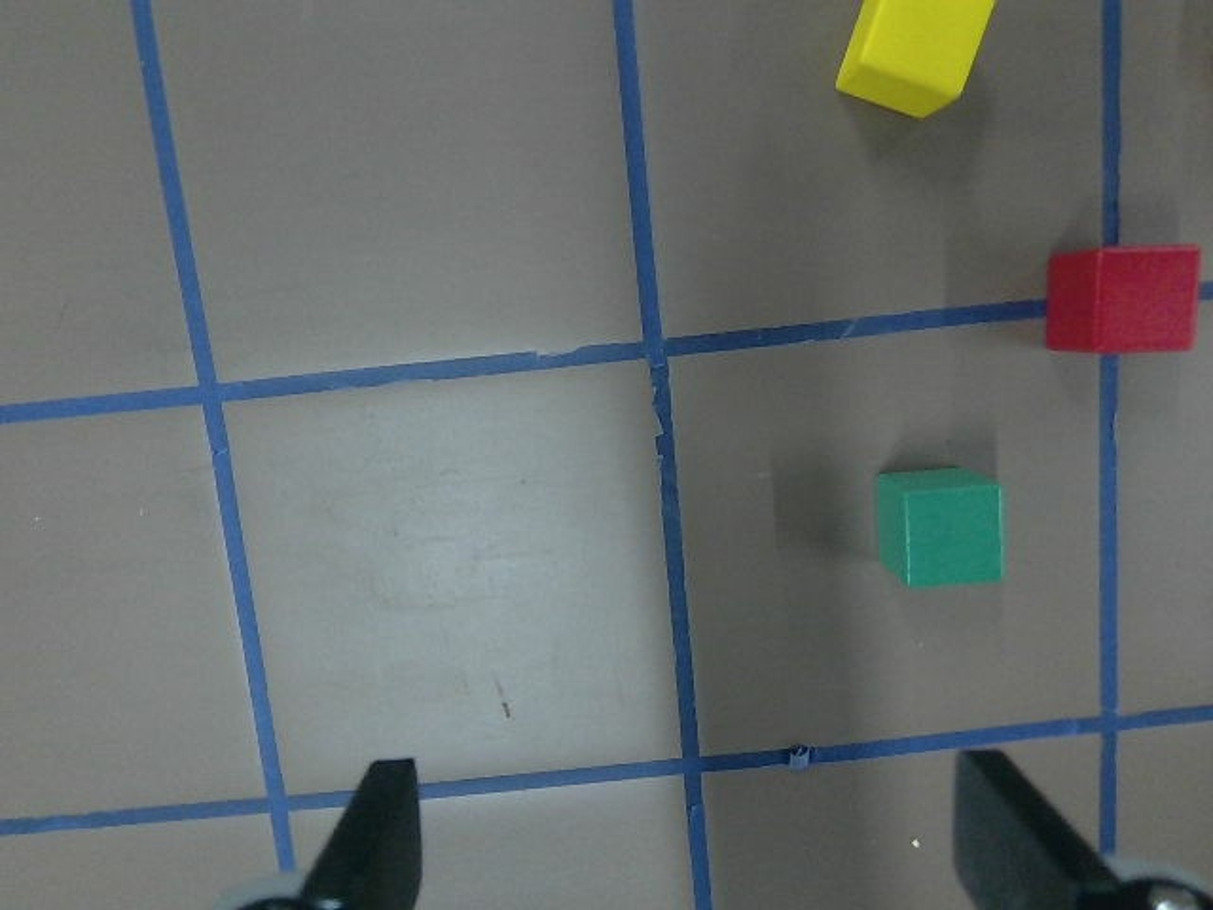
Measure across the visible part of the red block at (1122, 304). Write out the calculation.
True size ≈ 4.9 cm
Endpoints: (1122, 247), (1122, 351)
Size in the image = 351 - 247 = 104 px
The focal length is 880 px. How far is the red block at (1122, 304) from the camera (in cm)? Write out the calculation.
Distance from the camera = focal length * true size / size in the image = 880 * 4.9 / 104 = 41.5 cm
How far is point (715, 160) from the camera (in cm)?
45.0
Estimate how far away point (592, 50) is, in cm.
44.1
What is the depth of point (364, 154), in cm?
44.9
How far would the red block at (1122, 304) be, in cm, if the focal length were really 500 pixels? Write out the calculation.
Distance from the camera = focal length * true size / size in the image = 500 * 4.9 / 104 = 23.6 cm
